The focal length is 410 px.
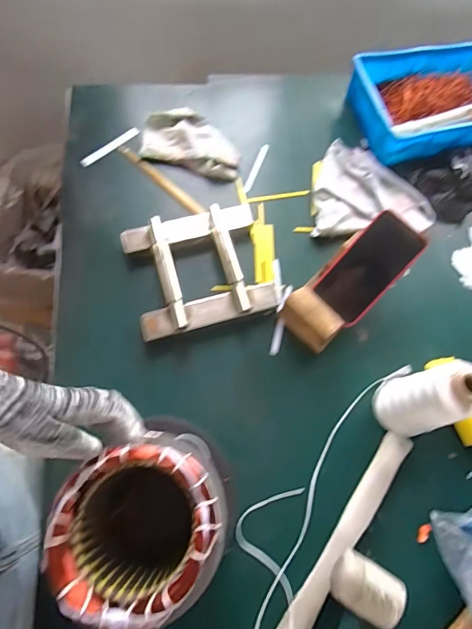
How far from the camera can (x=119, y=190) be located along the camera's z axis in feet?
2.22

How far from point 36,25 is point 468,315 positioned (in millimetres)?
1436

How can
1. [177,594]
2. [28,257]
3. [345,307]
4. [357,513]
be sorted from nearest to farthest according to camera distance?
[177,594] < [357,513] < [345,307] < [28,257]

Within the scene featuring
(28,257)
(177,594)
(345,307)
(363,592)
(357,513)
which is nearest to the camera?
(177,594)

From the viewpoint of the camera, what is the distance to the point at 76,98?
718mm

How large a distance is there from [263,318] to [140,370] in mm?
187

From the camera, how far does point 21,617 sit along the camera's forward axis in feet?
1.48

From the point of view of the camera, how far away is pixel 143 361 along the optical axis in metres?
0.58

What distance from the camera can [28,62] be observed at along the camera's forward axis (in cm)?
132.8

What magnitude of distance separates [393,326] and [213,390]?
0.29m

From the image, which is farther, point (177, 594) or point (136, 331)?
point (136, 331)

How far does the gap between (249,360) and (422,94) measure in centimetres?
58.4

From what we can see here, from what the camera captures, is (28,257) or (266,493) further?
(28,257)

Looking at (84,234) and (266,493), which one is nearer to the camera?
(266,493)

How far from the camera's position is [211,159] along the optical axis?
26.67 inches

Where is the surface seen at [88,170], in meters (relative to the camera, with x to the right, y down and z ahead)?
(-0.246, -0.243, 0.687)

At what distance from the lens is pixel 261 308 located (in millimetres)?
597

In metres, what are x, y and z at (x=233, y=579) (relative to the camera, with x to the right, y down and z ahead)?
(-0.002, 0.305, 0.499)

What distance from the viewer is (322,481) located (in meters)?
0.54

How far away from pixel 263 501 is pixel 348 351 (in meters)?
0.23

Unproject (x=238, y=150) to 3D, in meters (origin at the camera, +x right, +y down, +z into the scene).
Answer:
(0.005, -0.290, 0.709)

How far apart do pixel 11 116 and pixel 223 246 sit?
1.30 m

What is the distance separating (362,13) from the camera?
1293 mm
